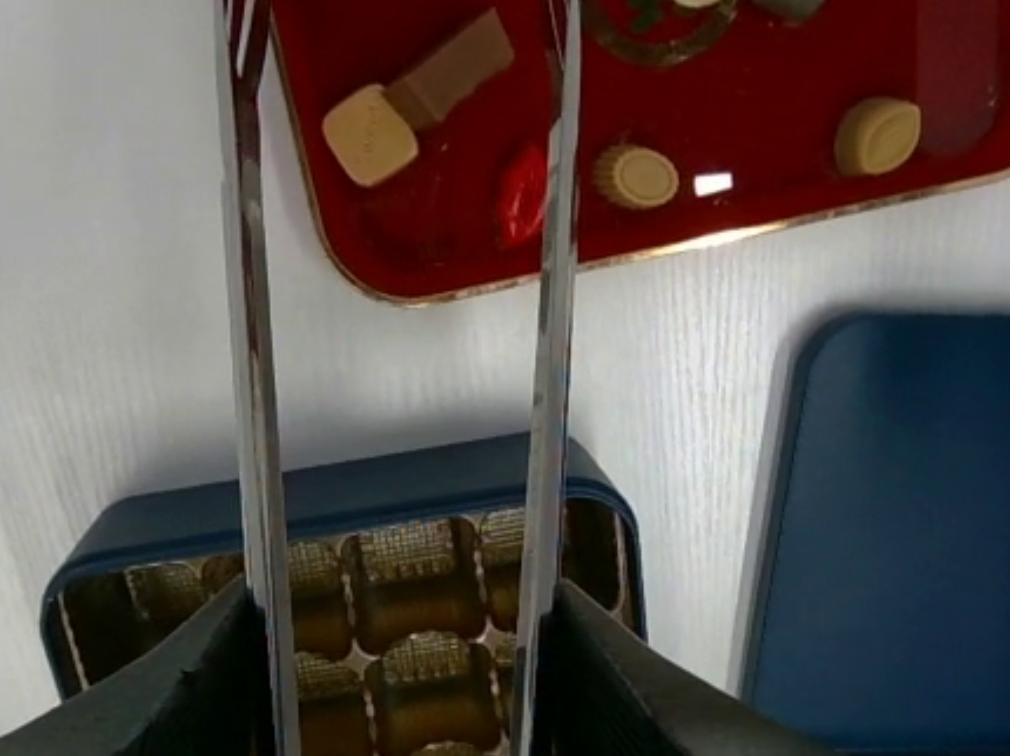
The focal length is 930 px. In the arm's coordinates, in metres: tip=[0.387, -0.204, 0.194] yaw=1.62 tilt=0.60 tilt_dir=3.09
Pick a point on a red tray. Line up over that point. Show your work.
Red tray: pixel (961, 24)
Spot straight below the gripper: (372, 397)
Error right in the image ~ 0.188 m
Error up in the image ~ 0.120 m
Image right, in the arm's axes = (cos(yaw), sin(yaw)) = (cos(1.62), sin(1.62)) = (-0.049, 0.999)
Image up, in the arm's axes = (-sin(yaw), cos(yaw)) = (-0.999, -0.049)
Move = error right * image right + error up * image up = 0.188 * (-0.049, 0.999) + 0.120 * (-0.999, -0.049) = (-0.129, 0.182) m
Target = tip + move = (0.387, -0.204) + (-0.129, 0.182) = (0.258, -0.022) m
Distance to move = sqrt((-0.129)**2 + 0.182**2) = 0.223 m
Lined up already (within 0.02 m)? 0.223 >= 0.02, so no
